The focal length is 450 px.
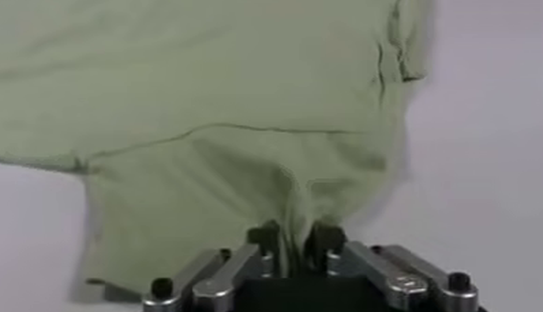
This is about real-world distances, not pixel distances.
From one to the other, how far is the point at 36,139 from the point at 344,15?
0.276m

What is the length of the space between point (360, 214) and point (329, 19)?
0.713 ft

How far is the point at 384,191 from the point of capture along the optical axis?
0.824 ft

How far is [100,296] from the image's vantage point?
227 millimetres

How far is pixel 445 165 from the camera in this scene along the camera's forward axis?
0.263m

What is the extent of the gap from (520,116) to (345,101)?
116 mm

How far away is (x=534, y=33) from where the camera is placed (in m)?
0.377

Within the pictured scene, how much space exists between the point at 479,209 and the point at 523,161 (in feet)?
0.170

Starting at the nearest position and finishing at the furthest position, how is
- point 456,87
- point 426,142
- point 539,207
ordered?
point 539,207
point 426,142
point 456,87

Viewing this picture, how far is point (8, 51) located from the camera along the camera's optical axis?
0.384 metres

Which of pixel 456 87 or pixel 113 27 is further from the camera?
pixel 113 27

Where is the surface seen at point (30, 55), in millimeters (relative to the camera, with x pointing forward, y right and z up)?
(377, -200, 84)

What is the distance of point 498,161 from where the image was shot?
0.264 meters

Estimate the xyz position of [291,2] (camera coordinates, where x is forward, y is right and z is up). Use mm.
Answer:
(439, 20, 151)

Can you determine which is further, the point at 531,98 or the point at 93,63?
the point at 93,63

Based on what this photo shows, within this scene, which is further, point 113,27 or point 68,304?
point 113,27

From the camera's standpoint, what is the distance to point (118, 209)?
26.1 centimetres

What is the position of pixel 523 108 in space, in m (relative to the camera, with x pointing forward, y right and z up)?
(0.301, 0.172, 0.032)

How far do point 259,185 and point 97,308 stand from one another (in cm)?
10.3

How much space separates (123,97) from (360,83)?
172 millimetres

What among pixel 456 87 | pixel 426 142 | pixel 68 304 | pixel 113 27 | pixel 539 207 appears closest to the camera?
pixel 68 304

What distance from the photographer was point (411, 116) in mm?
299

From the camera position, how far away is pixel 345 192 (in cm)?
26.4
